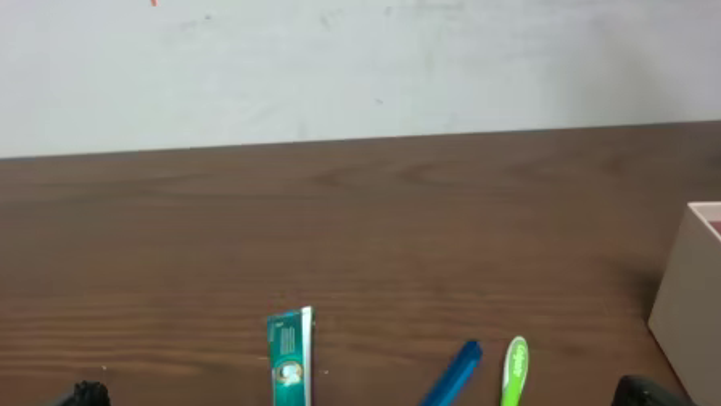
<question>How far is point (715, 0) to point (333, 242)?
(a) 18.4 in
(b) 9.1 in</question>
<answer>a</answer>
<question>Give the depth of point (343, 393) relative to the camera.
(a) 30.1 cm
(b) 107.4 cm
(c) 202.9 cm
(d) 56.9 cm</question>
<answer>a</answer>
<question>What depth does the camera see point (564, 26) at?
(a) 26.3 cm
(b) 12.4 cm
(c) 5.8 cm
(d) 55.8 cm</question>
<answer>d</answer>
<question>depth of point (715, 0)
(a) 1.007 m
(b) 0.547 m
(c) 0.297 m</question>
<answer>b</answer>
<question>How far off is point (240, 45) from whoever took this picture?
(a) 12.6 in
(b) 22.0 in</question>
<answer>b</answer>
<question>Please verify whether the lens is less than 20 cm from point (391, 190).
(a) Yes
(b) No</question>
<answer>b</answer>
